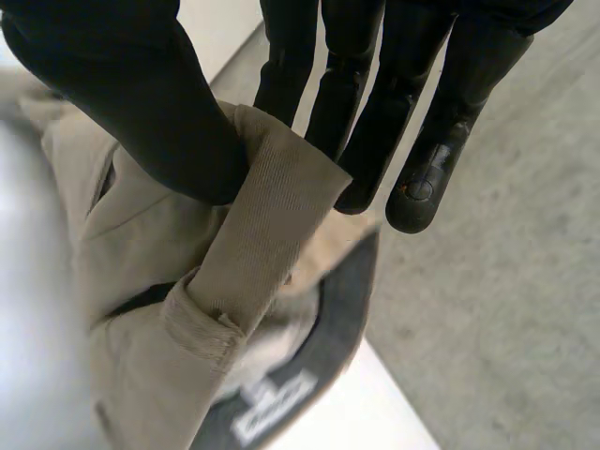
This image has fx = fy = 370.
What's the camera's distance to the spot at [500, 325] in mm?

622 mm

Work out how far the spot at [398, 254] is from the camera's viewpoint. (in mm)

716 mm

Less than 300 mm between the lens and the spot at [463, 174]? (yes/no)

No

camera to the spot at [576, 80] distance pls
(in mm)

602 mm

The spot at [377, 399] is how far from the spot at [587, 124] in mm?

564 mm

